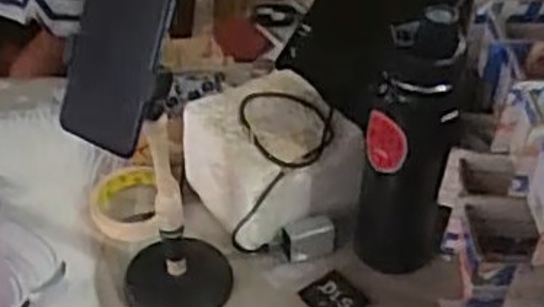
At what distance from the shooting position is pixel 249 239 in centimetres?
86.6

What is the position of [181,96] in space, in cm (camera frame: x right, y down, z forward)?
(-11.3, -7.0, 105.7)

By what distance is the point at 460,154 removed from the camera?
779 mm

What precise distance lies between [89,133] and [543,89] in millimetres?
369

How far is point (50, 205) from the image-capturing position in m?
0.95

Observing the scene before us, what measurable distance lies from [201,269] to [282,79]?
0.23m

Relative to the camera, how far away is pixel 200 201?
96.9 centimetres

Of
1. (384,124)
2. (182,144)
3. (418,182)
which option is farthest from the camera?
(182,144)

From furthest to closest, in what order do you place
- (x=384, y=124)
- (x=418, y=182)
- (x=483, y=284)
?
(x=418, y=182) > (x=384, y=124) > (x=483, y=284)

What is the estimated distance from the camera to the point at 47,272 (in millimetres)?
878

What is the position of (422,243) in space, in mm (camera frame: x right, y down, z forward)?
(153, 93, 875)

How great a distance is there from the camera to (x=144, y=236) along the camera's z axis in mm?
907

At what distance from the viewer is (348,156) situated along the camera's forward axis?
2.824ft

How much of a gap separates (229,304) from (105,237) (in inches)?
6.64

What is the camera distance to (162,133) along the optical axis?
28.65 inches

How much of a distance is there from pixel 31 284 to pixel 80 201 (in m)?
0.12

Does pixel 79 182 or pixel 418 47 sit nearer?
pixel 418 47

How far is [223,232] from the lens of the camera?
2.999 feet

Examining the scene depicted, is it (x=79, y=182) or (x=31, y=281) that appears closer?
(x=31, y=281)

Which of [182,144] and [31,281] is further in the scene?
[182,144]

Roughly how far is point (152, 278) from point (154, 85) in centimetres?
31.1

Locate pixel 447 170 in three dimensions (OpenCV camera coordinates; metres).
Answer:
(0.162, 0.017, 0.801)

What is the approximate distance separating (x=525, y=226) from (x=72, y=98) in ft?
1.31
